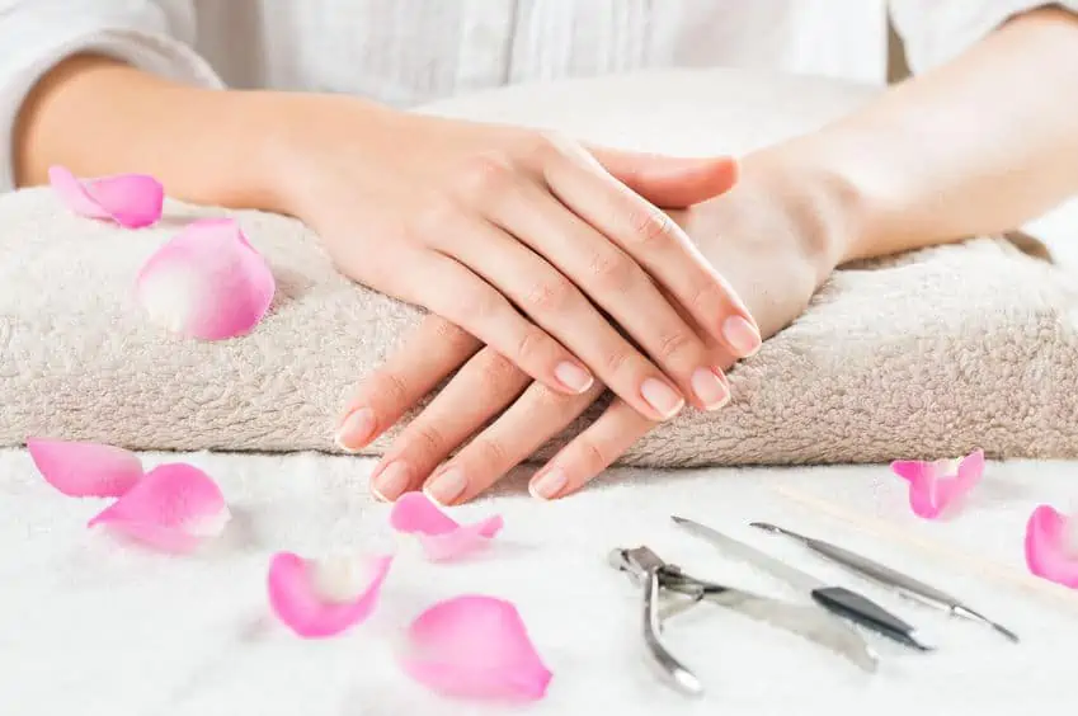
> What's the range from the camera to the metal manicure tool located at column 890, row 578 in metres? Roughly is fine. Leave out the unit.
0.61
